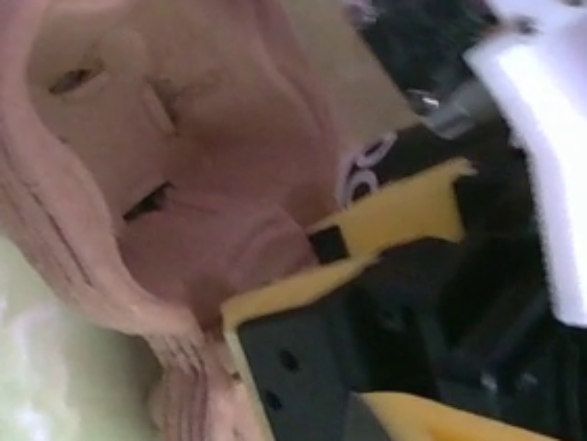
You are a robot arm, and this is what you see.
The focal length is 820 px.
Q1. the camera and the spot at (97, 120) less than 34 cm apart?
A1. Yes.

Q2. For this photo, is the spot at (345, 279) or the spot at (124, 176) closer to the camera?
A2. The spot at (345, 279).

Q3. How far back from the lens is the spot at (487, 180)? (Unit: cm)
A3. 20.4 cm.

